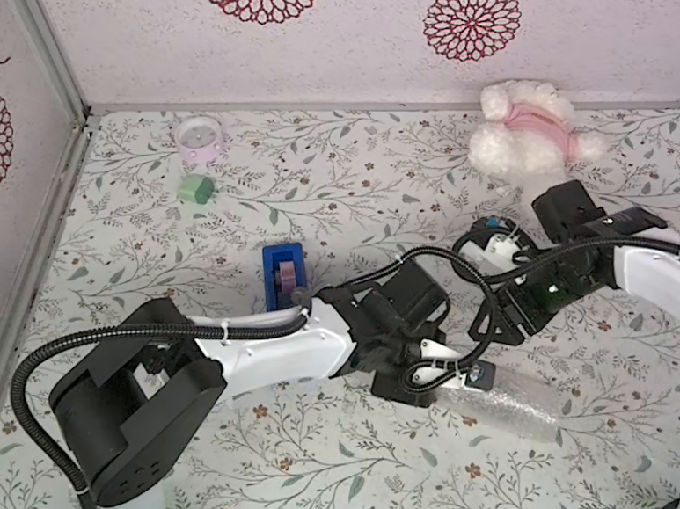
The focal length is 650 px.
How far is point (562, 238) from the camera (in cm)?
75.6
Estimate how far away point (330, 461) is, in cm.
83.9
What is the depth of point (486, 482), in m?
0.821
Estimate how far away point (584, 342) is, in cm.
94.3
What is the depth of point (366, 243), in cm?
105.5
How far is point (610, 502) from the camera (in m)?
0.806
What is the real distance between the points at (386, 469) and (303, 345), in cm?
35.6
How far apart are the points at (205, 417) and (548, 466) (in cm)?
54.0
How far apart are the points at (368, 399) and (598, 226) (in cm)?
40.7
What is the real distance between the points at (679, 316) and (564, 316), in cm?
39.9
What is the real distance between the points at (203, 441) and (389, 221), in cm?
43.3
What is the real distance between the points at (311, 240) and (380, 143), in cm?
24.0
